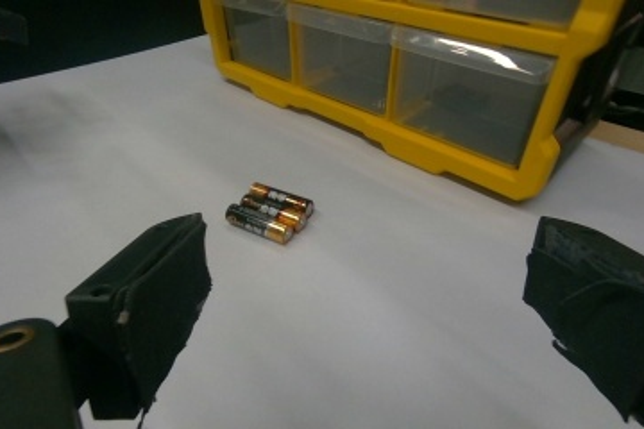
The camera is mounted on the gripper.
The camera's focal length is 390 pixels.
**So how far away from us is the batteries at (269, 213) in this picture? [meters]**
0.271

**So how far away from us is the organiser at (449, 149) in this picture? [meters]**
0.310

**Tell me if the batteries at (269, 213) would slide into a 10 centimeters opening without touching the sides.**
yep

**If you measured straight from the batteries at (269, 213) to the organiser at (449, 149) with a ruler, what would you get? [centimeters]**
15.3

